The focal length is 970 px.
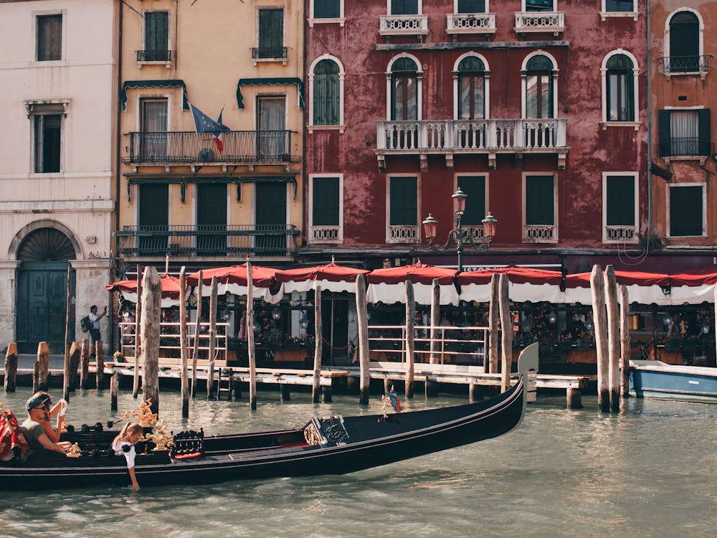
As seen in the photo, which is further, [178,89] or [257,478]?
[178,89]

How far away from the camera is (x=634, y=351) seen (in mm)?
20850

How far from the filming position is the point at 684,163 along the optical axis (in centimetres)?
2367

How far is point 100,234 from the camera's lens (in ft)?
82.5

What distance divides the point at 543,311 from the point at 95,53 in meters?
13.4

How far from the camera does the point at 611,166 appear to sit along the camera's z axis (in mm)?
23963

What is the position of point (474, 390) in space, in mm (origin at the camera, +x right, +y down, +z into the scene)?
(2095, 2199, 17603)

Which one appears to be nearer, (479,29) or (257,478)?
(257,478)

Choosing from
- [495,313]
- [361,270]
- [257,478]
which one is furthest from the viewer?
[361,270]

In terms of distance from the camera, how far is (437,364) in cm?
1963

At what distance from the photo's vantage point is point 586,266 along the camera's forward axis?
23.6 metres

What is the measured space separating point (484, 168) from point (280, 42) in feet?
20.4

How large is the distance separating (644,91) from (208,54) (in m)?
11.1

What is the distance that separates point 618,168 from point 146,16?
12.8 meters

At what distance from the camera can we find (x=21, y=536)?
952cm

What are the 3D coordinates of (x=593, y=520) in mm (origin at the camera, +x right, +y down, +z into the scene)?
(2400, 2569, 9958)

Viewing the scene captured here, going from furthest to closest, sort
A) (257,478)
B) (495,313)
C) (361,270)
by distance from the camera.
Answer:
1. (361,270)
2. (495,313)
3. (257,478)

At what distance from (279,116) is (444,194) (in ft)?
15.6

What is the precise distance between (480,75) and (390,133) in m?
2.70

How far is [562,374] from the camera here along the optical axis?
752 inches

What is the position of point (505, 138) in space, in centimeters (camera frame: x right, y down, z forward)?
(360, -321, 2389)

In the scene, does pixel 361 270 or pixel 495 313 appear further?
pixel 361 270

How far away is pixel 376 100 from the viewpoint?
24.6 m
